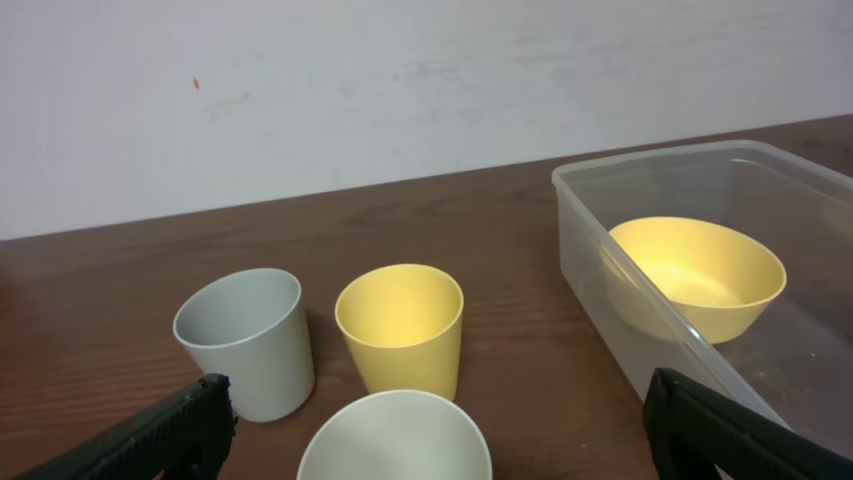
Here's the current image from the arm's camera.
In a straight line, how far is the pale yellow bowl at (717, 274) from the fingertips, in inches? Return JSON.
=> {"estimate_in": 13.3}
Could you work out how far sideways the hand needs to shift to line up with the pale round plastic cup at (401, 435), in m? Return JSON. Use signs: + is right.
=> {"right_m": -0.013}
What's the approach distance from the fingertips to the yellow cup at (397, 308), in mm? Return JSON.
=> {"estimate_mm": 178}
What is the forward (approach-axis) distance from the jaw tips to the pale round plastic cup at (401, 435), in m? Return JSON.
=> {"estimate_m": 0.078}
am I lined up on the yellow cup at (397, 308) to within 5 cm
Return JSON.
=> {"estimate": false}
